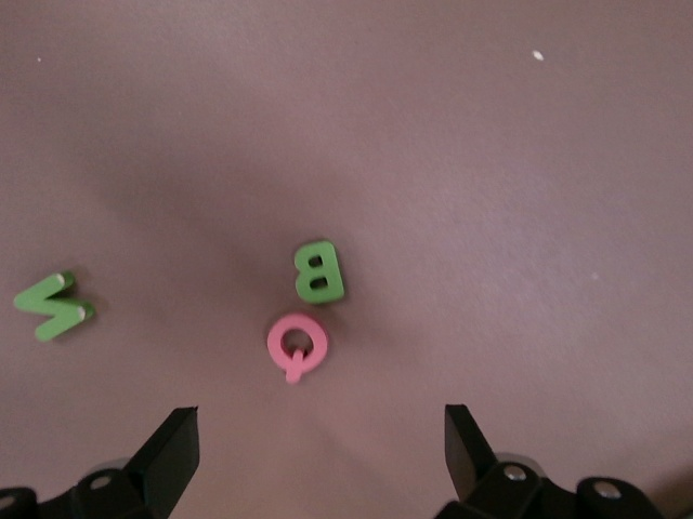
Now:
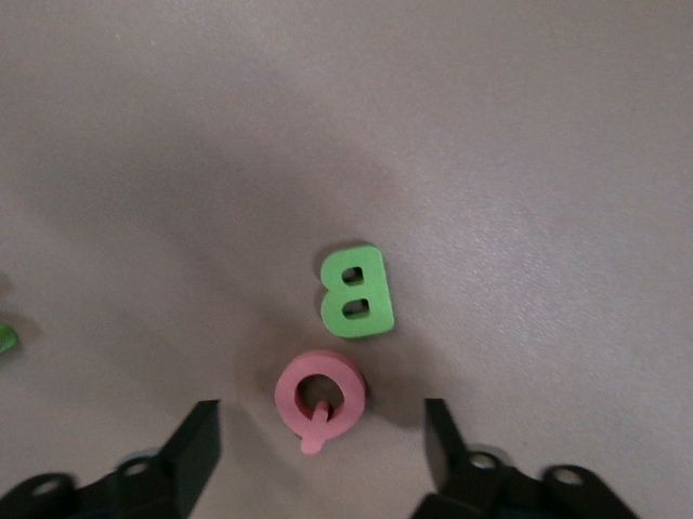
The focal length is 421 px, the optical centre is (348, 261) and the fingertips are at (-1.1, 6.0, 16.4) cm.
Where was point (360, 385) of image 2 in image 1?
[323, 335]
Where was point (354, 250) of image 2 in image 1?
[316, 244]
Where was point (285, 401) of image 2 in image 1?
[274, 347]
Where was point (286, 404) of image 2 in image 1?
[275, 349]
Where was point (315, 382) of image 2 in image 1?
[294, 332]
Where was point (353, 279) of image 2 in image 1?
[316, 264]
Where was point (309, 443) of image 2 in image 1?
[291, 376]
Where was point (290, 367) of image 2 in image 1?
[277, 323]
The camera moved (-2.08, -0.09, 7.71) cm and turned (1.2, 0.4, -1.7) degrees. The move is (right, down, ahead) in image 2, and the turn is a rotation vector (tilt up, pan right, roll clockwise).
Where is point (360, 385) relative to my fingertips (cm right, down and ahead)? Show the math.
In image 1: (323, 335)
Lens distortion: small
Corrected for the turn = (323, 335) rotated by (-1.2, -0.4, 1.7) degrees = (318, 343)
Parallax in x = 318 − 360 = -42 px
Pixels from centre = 318 − 348 = -30 px
Depth = (focal length × move right − pixels from centre × move ahead) ÷ parallax = (421 × (-2.08) − (-30) × 7.71) ÷ (-42) = (-875.68 − (-231.3)) ÷ (-42) = -644.38 ÷ (-42) = 15.3 cm
Right of the camera = (x − centre x) × depth ÷ focal length = (360 − 348) × 15.3 ÷ 421 = 0.4 cm
Down from the camera = (y − centre y) × depth ÷ focal length = (385 − 261) × 15.3 ÷ 421 = 4.5 cm
From the fingertips = (right, down, depth) − fingertips = (0.4, 4.5, 15.3) − (-1.1, 6.0, 16.4) = (1.5, -1.5, -1.1) cm
Between the fingers? maybe
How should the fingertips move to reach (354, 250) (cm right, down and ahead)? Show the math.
In image 1: (316, 244)
Lens distortion: small
Corrected for the turn = (316, 244) rotated by (-1.2, -0.4, 1.7) degrees = (313, 252)
Parallax in x = 313 − 354 = -41 px
Pixels from centre = 313 − 348 = -35 px
Depth = (focal length × move right − pixels from centre × move ahead) ÷ parallax = (421 × (-2.08) − (-35) × 7.71) ÷ (-41) = (-875.68 − (-269.85)) ÷ (-41) = -605.83 ÷ (-41) = 14.8 cm
Right of the camera = (x − centre x) × depth ÷ focal length = (354 − 348) × 14.8 ÷ 421 = 0.2 cm
Down from the camera = (y − centre y) × depth ÷ focal length = (250 − 261) × 14.8 ÷ 421 = -0.4 cm
From the fingertips = (right, down, depth) − fingertips = (0.2, -0.4, 14.8) − (-1.1, 6.0, 16.4) = (1.3, -6.4, -1.6) cm
Between the fingers? no
